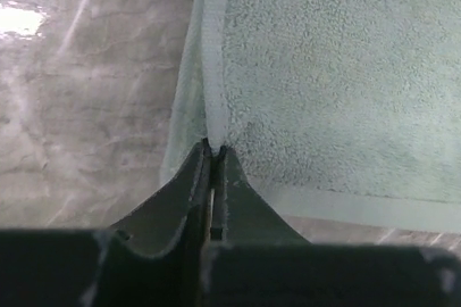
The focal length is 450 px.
<question>How far is the towel at <392, 55> from where the picture was taken?</question>
<answer>17.1 centimetres</answer>
<question>How much do the fingers need to go left or right to get in line with the towel at <392, 55>?</question>
<answer>right by 6.6 centimetres</answer>
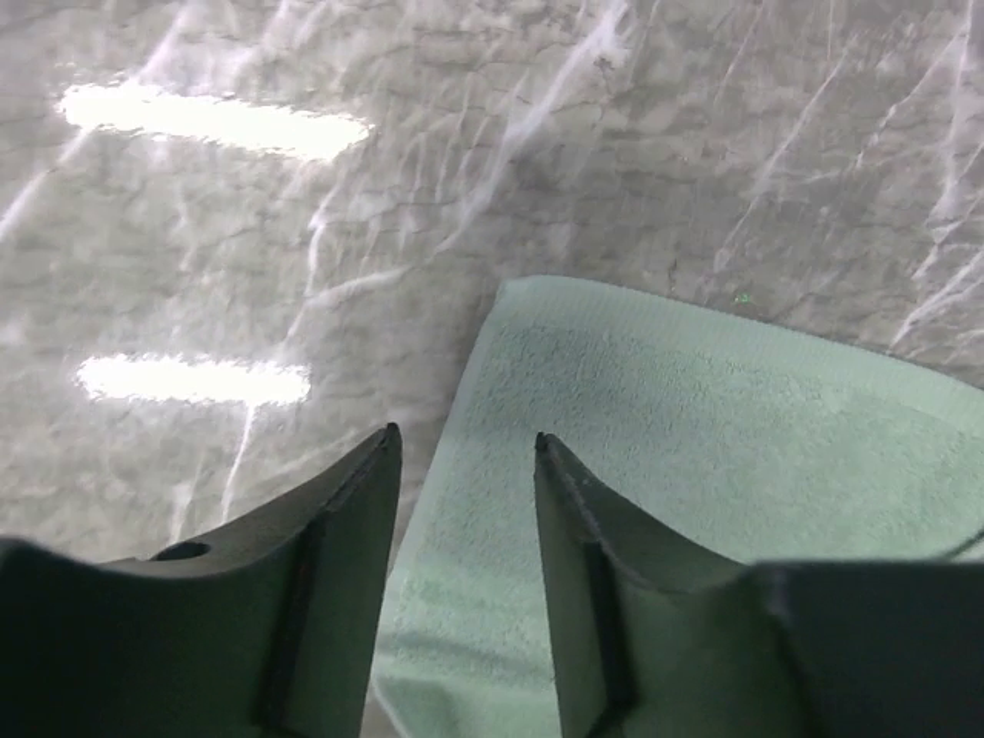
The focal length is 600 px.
<question>How far is the green towel at <771, 442> from where the picture was taken?</question>
<answer>21.6 centimetres</answer>
<question>How much do the fingers need to go left or right to get in line with the green towel at <771, 442>?</question>
<answer>right by 10.7 centimetres</answer>
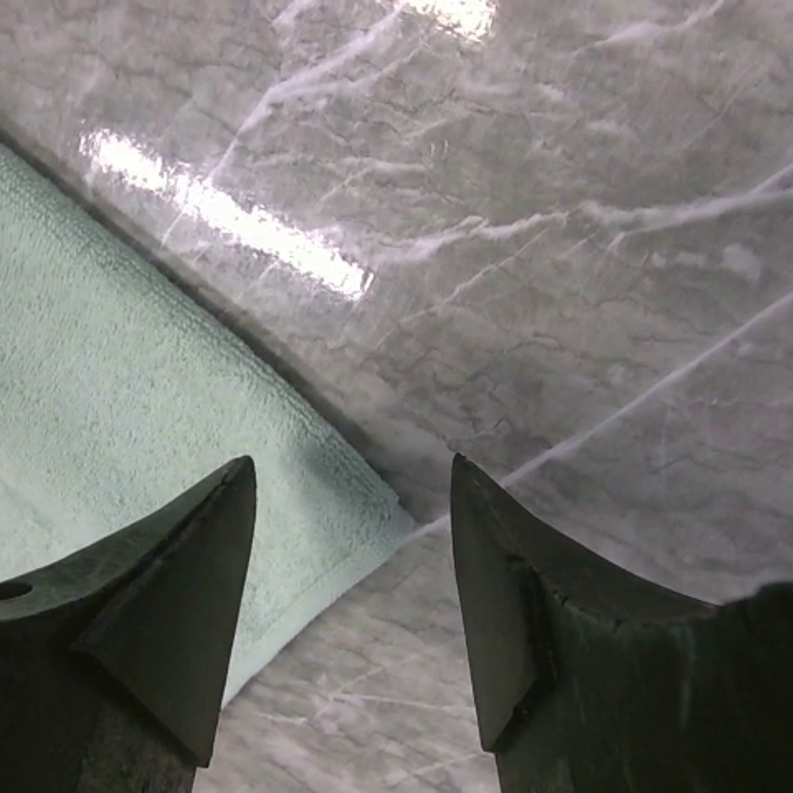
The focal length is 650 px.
<question>How far is the towel at <32, 389> from where the picture was taken?</question>
<answer>19.4 centimetres</answer>
<question>How much do the fingers need to go left or right to get in line with the towel at <32, 389>?</question>
<answer>left by 9.7 centimetres</answer>
